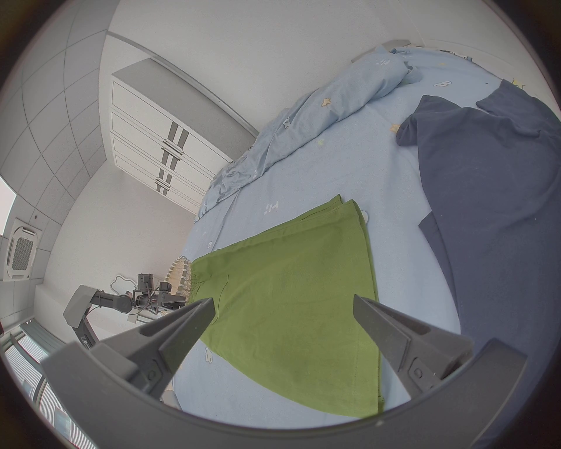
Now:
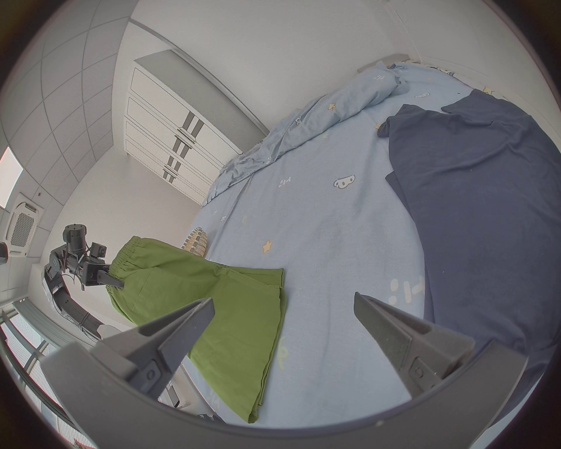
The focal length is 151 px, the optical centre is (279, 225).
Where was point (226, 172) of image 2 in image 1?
[214, 186]
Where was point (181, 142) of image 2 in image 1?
[169, 154]
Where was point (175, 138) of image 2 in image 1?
[162, 150]
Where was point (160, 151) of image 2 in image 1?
[150, 164]
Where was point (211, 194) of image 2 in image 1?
[202, 209]
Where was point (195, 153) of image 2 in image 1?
[184, 164]
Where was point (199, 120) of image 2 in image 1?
[183, 130]
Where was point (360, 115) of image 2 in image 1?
[364, 112]
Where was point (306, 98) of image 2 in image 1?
[297, 96]
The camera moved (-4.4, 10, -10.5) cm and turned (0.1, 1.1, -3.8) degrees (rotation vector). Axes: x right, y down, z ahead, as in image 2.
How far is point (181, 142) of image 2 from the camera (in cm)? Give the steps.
In image 1: (169, 154)
Lens distortion: too large to triangulate
Estimated depth: about 138.2 cm
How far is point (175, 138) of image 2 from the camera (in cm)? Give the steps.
In image 1: (162, 150)
Lens distortion: too large to triangulate
Estimated depth: about 133.3 cm
